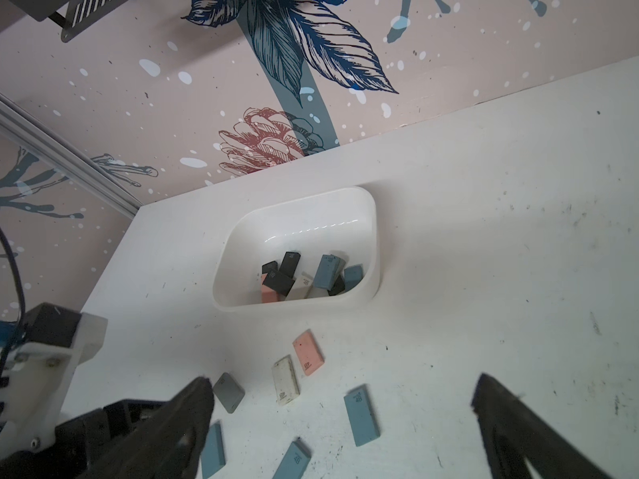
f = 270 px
Input: tcp to the dark eraser at (290, 260) along the approach axis, how far
(in cm) Just the number.
Output: 30.3
Input: tcp to the pink eraser at (309, 356) along the approach axis, how far
(in cm) Just the number.
Output: 17.6
Input: tcp to the white eraser at (282, 371) along the approach axis, how far
(in cm) Just the number.
Output: 16.9
Input: How far does the pink eraser at (309, 356) sit to either side of the jaws? (in cm)
Output: 4.2 left
Input: By how much, and which way, is the dark eraser at (290, 260) off to the side of the gripper? (in cm)
Output: 8.4 left
Input: Should the hand be moved left or right to match up with the white eraser at (282, 371)?
Output: left
